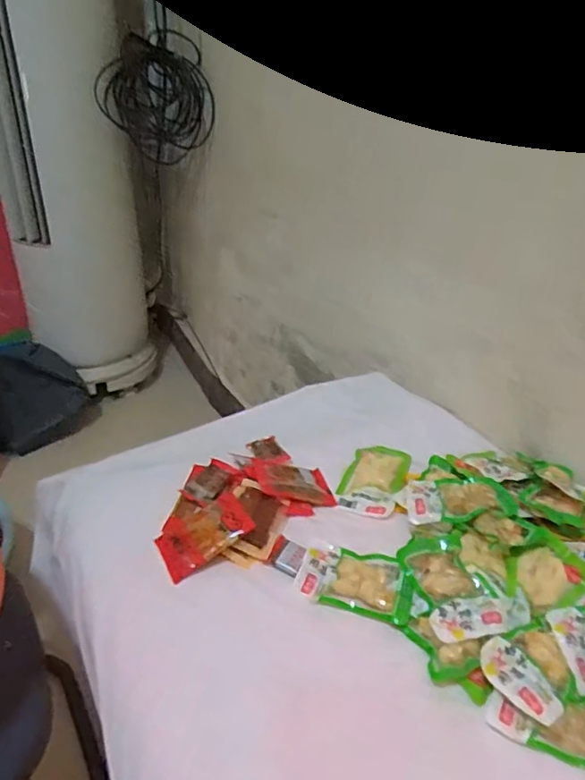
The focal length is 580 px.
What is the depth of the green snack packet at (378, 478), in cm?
79.7
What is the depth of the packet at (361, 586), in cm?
63.6
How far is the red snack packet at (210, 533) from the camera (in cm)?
67.6
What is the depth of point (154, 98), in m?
1.502
